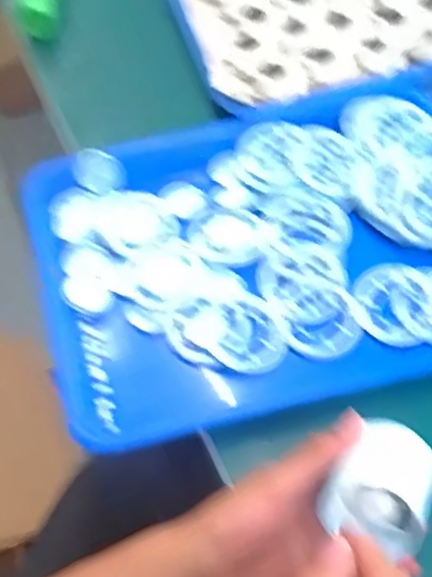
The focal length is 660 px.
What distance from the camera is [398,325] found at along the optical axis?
0.47 metres

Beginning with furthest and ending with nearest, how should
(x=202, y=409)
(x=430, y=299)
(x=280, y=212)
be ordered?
1. (x=280, y=212)
2. (x=430, y=299)
3. (x=202, y=409)

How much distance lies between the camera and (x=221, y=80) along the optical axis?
0.60 metres

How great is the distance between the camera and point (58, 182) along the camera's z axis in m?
0.57

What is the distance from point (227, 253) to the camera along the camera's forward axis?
508mm

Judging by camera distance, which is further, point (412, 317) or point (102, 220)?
point (102, 220)

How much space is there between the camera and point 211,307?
48.4 cm

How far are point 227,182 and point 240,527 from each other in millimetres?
296

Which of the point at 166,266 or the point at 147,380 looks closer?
the point at 147,380

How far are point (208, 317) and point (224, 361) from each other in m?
0.04

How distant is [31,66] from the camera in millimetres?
1736

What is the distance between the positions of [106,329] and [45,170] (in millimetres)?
155

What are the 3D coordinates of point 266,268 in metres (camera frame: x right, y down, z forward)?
(0.038, -0.013, 0.501)

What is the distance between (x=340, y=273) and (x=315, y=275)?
0.062 ft

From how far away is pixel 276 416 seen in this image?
0.42m

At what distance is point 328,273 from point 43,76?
1427mm

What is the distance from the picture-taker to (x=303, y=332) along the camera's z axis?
474 millimetres

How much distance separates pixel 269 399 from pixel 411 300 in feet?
0.44

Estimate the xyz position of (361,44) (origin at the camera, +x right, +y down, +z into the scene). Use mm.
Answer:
(123, -199, 603)

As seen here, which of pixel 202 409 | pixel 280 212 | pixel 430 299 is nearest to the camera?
pixel 202 409

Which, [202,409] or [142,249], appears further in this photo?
[142,249]

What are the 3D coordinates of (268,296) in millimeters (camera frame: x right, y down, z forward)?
(39, 7, 487)

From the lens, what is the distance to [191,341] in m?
0.48
